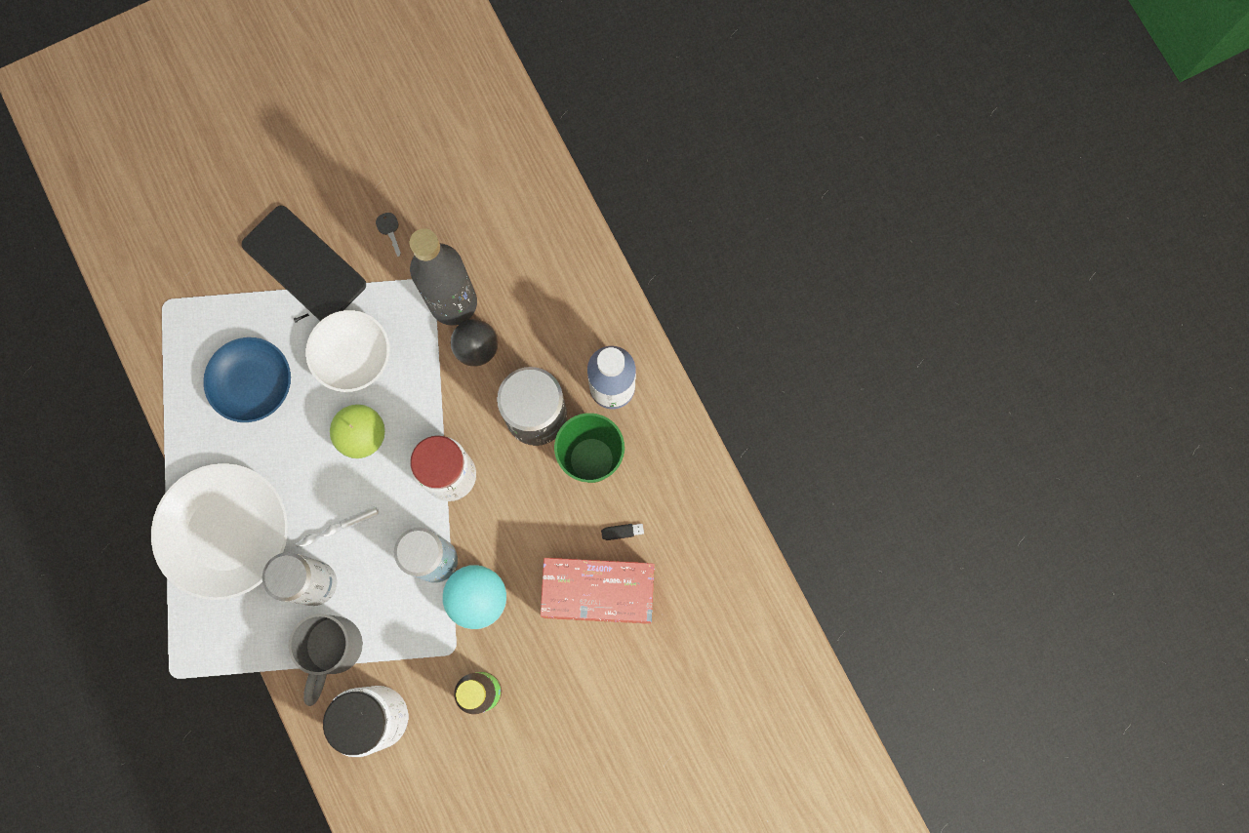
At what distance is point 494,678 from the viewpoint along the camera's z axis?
146.7cm

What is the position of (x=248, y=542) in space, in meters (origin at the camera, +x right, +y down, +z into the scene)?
(-0.445, 0.149, 1.519)

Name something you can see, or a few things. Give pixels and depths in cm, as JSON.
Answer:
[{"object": "bottle", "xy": [477, 693], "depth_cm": 137.4}, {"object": "can", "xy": [532, 406], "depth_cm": 144.2}]

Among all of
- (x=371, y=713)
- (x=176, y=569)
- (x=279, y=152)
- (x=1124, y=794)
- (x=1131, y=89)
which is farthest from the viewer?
(x=1131, y=89)

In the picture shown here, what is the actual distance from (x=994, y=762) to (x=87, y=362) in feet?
5.59

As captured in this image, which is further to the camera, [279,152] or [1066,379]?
[1066,379]

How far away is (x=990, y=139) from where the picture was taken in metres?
2.33

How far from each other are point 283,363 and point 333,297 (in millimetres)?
100

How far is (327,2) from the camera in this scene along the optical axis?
65.03 inches

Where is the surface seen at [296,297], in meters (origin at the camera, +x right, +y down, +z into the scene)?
(-0.402, -0.145, 1.571)

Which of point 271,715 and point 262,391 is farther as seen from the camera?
point 271,715

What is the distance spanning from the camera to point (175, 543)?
1.51m

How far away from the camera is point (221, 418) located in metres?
1.55

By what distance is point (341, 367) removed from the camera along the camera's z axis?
5.112ft

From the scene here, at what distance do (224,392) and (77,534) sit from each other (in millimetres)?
831

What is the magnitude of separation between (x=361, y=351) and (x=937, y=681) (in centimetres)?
115.9

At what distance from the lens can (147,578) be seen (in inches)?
86.29

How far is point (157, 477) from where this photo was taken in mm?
2224
